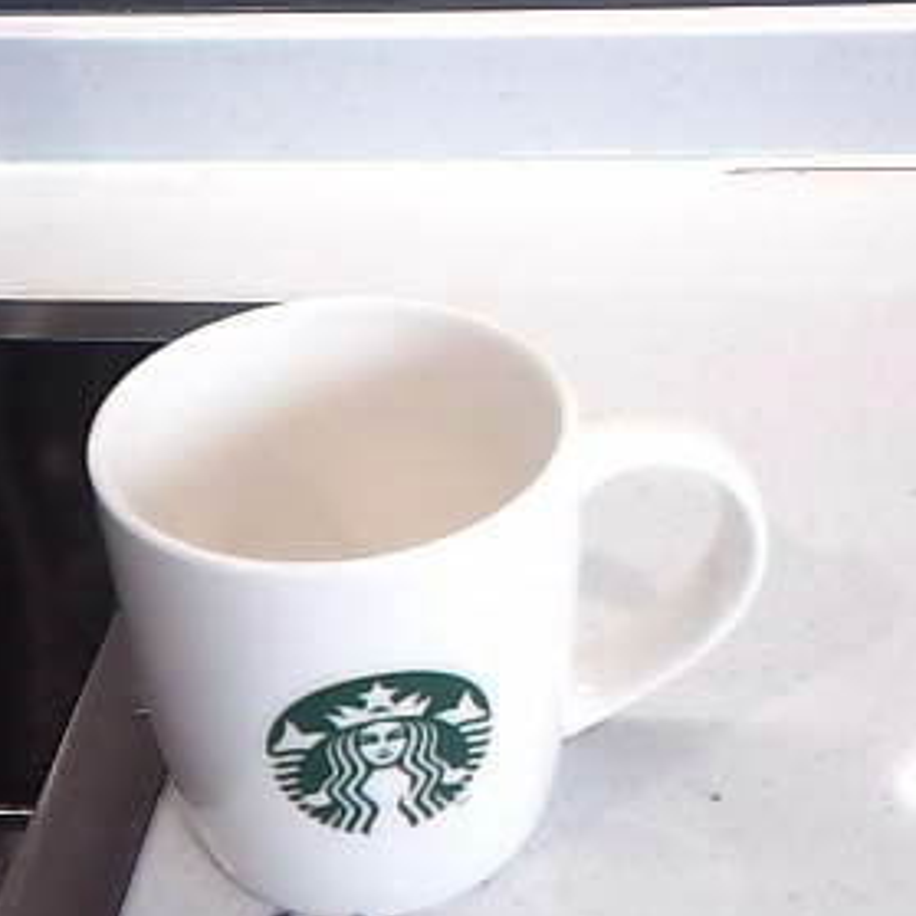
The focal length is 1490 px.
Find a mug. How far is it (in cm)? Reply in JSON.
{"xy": [339, 480], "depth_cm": 30.9}
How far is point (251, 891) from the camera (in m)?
0.29
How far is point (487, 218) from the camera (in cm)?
52.0
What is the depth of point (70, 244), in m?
0.51
